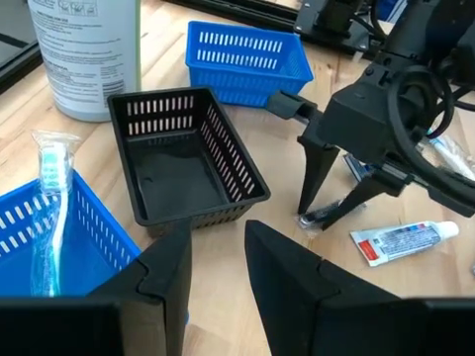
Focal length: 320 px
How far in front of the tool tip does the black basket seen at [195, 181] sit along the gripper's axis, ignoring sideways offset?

21.3 cm

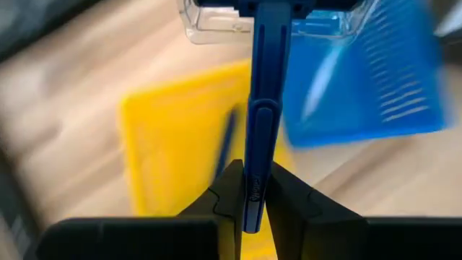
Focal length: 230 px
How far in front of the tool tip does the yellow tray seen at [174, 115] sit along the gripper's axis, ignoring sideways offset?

9.6 cm

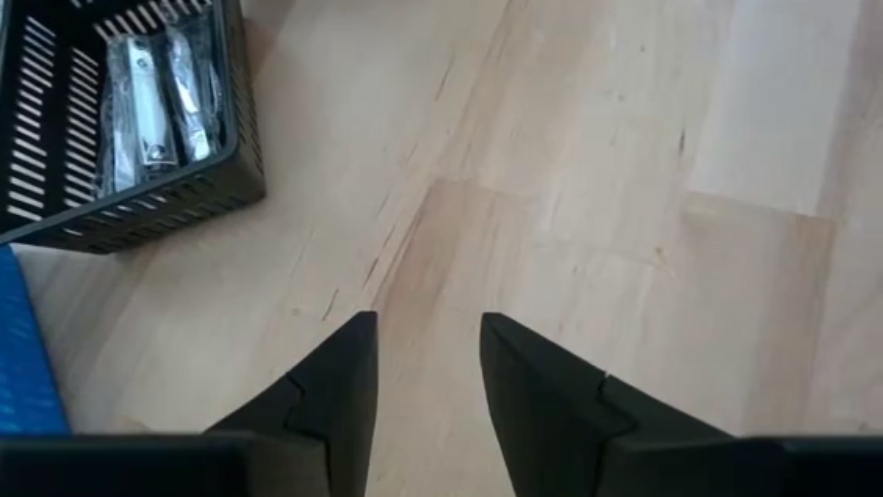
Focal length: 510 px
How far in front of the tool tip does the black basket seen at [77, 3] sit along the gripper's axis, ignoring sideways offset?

19.3 cm

